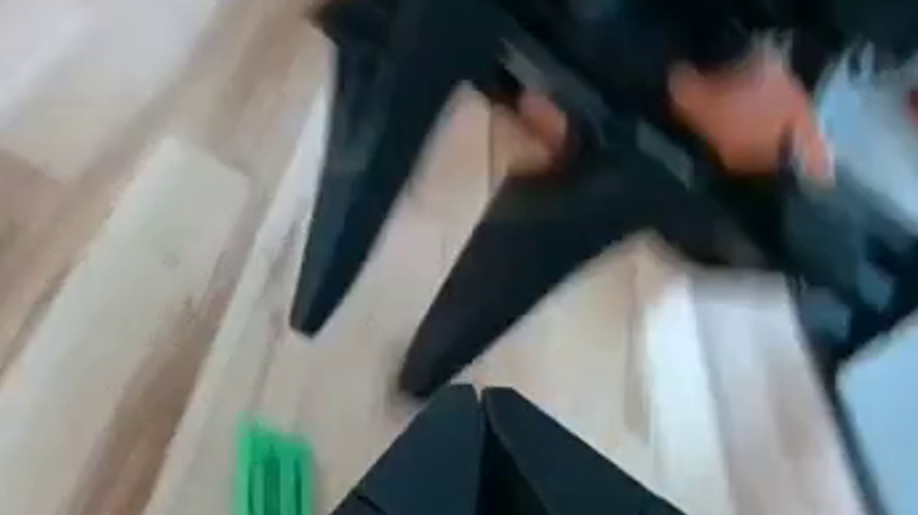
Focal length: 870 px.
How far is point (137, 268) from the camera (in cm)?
25.1
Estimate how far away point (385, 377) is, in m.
0.28
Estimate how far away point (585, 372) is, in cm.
35.1
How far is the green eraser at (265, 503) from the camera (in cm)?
23.7
